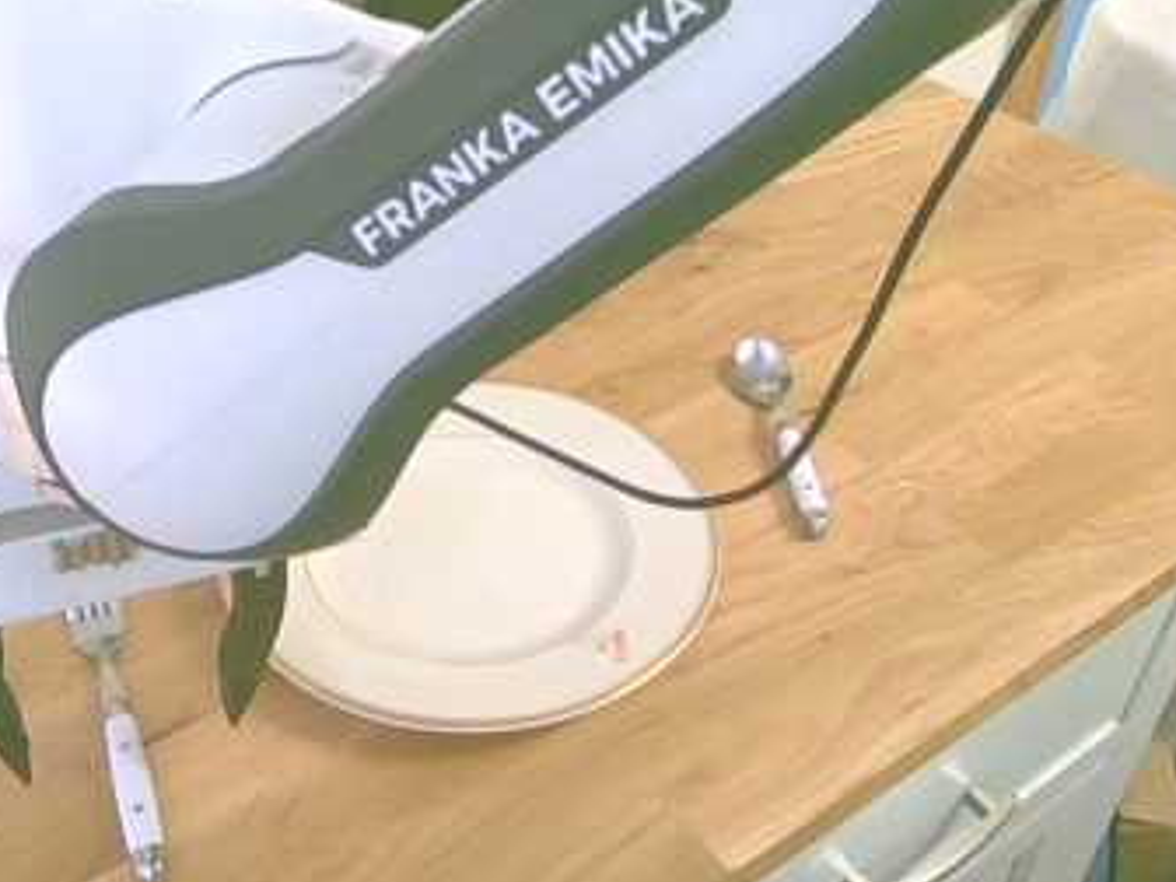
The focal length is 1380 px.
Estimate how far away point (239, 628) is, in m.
0.548
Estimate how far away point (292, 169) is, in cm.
27.6
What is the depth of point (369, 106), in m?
0.268
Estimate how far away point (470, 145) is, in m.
0.261
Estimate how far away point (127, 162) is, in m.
0.382
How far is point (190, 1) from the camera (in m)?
0.365
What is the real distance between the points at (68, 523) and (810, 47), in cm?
32.4
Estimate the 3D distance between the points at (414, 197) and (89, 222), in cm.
7.8
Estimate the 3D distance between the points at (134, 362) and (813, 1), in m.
0.153
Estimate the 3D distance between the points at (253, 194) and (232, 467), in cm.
6.0
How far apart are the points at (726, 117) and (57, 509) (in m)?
0.303
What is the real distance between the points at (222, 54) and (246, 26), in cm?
1.0
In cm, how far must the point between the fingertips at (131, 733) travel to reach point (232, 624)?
7.5
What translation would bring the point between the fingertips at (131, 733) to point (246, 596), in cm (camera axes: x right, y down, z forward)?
5.3, -6.3, -3.6
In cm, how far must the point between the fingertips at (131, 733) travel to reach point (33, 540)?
13.5
